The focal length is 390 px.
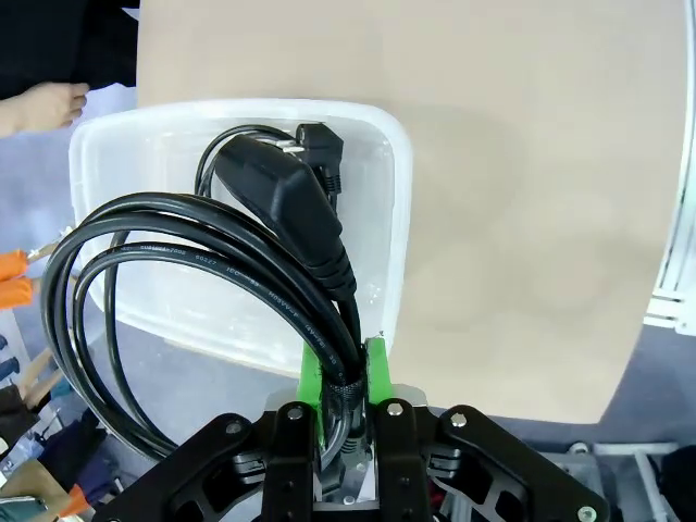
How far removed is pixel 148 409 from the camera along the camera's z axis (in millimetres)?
2126

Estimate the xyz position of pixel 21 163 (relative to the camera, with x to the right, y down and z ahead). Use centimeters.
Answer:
(-200.5, -63.9, 176.9)

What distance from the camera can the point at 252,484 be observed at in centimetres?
10.0

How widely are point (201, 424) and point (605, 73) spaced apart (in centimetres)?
228.8

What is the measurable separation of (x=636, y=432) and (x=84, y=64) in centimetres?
216.1

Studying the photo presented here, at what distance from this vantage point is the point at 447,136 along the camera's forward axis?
0.332 metres

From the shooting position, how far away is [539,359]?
1.249ft

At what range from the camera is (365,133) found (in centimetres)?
33.7

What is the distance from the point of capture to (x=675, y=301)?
0.443 m

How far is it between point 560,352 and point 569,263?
0.101 meters

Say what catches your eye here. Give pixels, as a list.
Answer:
- held cable [272, 207]

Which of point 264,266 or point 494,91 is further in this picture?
point 494,91

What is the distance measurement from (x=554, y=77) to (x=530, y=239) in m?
0.152

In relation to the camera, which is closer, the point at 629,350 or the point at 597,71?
the point at 597,71

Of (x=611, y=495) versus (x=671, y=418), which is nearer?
(x=671, y=418)

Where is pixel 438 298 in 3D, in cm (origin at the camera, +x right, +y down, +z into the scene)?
(9.2, 3.1, 38.8)

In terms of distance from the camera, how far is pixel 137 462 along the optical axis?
7.998 feet

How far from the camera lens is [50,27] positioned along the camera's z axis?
40.3cm
